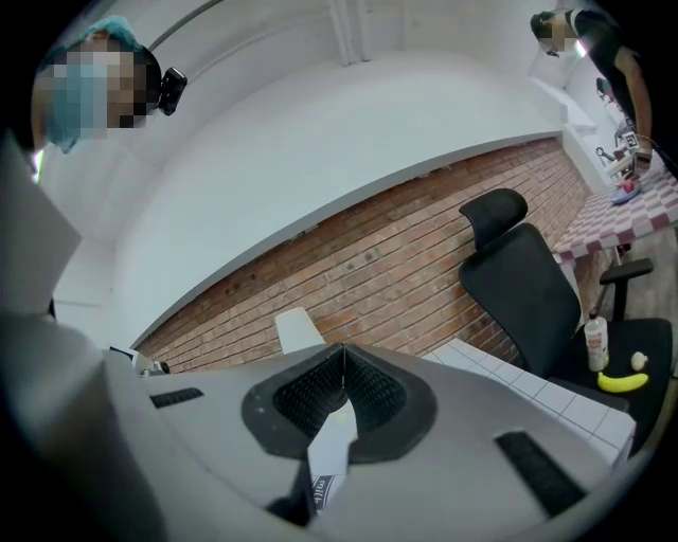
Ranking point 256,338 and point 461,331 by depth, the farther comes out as point 256,338.
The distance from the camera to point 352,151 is 0.606 meters.
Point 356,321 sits 0.624 meters from the camera.
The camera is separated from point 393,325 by 0.598 meters.
